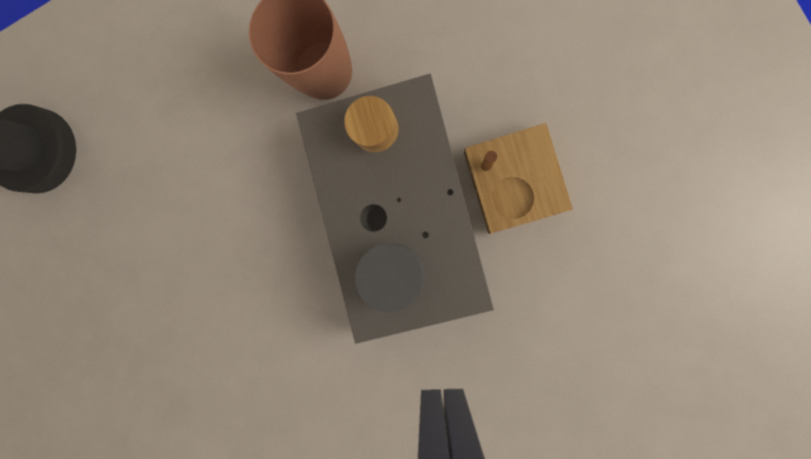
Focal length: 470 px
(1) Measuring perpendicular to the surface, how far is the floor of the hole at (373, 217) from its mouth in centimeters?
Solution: Roughly 3.3 cm.
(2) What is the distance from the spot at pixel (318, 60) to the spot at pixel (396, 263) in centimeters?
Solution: Roughly 22.9 cm.
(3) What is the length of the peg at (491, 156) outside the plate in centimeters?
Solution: Roughly 5.2 cm.
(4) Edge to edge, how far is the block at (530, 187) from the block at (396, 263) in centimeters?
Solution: Roughly 1.3 cm.
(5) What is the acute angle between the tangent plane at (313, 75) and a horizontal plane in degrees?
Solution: Roughly 89°.
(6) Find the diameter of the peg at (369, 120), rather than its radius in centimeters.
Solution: Roughly 3.9 cm.
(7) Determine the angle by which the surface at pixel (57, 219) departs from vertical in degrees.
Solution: Roughly 90°.
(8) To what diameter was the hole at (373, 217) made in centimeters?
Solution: Roughly 2.3 cm.
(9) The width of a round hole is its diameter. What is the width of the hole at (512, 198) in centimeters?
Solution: Roughly 3.7 cm.
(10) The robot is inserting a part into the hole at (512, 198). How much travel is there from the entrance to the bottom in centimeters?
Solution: Roughly 0.6 cm.
